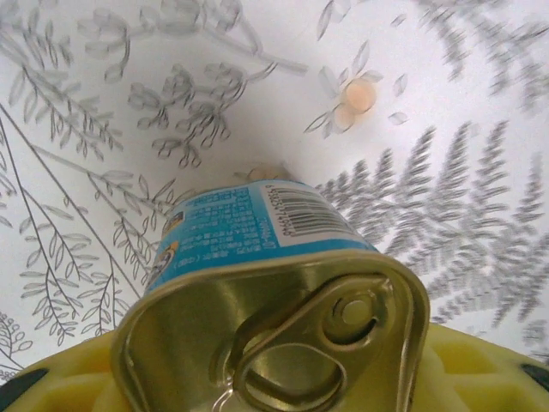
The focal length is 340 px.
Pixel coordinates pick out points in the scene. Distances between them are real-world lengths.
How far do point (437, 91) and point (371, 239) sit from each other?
0.066 metres

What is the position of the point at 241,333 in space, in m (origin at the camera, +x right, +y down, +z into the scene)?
(-0.007, 0.024, 0.063)

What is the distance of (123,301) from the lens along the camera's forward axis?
0.122 m

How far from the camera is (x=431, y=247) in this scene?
155mm

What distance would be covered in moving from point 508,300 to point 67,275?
0.698ft

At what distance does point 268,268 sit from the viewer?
0.061 meters

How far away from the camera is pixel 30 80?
9.5 centimetres

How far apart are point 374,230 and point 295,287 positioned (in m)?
0.090

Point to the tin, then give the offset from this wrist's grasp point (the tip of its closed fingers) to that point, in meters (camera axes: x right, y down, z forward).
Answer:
[249, 223], offset (-0.008, -0.030, -0.016)

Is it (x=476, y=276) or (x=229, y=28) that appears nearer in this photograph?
(x=229, y=28)

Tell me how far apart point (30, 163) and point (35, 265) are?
3.4cm

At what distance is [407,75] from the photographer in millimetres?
126

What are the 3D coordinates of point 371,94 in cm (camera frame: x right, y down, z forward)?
(3.5, -4.2, 12.5)

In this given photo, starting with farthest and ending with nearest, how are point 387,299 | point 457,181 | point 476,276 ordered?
point 476,276
point 457,181
point 387,299

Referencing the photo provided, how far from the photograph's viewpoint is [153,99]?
105 mm

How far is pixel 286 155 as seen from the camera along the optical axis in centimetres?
12.3

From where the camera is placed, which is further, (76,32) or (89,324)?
(89,324)

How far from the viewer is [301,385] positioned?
0.067 metres
